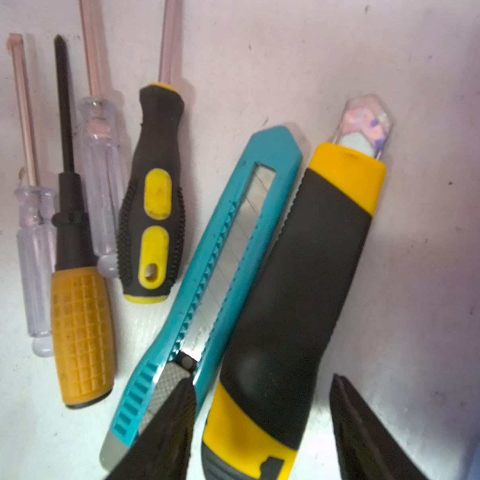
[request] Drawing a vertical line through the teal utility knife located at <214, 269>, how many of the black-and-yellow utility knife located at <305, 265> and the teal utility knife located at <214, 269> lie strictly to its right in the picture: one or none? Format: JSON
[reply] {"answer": "one"}
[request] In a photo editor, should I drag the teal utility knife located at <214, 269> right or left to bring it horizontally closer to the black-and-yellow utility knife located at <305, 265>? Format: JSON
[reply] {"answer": "right"}
